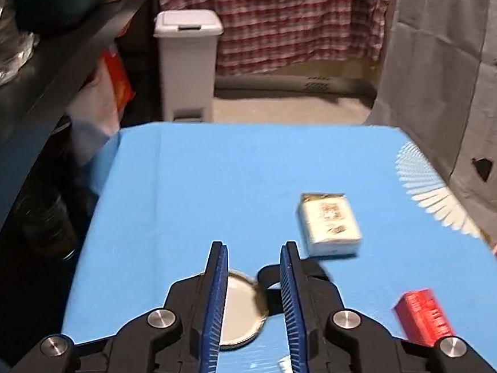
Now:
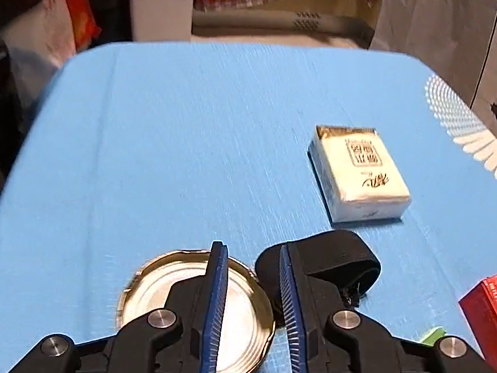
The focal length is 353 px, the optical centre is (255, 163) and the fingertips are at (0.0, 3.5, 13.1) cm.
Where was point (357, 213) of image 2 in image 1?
[323, 250]
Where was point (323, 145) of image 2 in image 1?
[305, 206]
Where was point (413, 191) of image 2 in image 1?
[366, 235]
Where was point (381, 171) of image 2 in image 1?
[342, 223]
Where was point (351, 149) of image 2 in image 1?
[323, 208]
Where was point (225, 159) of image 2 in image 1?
[240, 215]
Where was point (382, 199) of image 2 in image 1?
[340, 241]
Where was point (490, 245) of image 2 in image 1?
[426, 273]
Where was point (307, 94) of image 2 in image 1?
[301, 166]
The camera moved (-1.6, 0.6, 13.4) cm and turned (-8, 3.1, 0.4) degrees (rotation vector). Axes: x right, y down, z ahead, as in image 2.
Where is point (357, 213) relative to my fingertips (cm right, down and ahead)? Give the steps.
Same point in image 1: (323, 250)
Lens distortion: small
Without the rotation = (323, 250) rotated by (8, -3.1, -0.4) degrees = (302, 198)
Parallax in x = 302 - 357 = -55 px
Pixels from centre = 302 - 255 = 47 px
Depth = (focal length * move right - pixels from centre * move ahead) / parallax = (353 * (-1.6) - 47 * 13.4) / (-55) = (-564.8 - 629.8) / (-55) = -1194.6 / (-55) = 21.7 cm
Right of the camera ≈ 6.5 cm
Down from the camera ≈ 3.2 cm
Offset = (right, down, depth) - fingertips = (6.5, 3.2, 21.7) - (0.0, 3.5, 13.1) = (6.5, -0.3, 8.6) cm
Is that point where the fingertips would close? no
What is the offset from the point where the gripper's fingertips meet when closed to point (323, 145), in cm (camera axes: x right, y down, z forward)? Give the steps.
Same point in image 1: (305, 206)
Lens distortion: small
Without the rotation = (305, 206) rotated by (8, -3.1, -0.4) degrees = (285, 156)
Parallax in x = 285 - 323 = -38 px
Pixels from centre = 285 - 255 = 30 px
Depth = (focal length * move right - pixels from centre * move ahead) / parallax = (353 * (-1.6) - 30 * 13.4) / (-38) = (-564.8 - 402) / (-38) = -966.8 / (-38) = 25.4 cm
Right of the camera = (x - centre x) * depth / focal length = (323 - 255) * 25.4 / 353 = 4.9 cm
Down from the camera = (y - centre y) * depth / focal length = (145 - 163) * 25.4 / 353 = -1.3 cm
Offset = (right, down, depth) - fingertips = (4.9, -1.3, 25.4) - (0.0, 3.5, 13.1) = (4.9, -4.8, 12.3) cm
Is that point where the fingertips would close? no
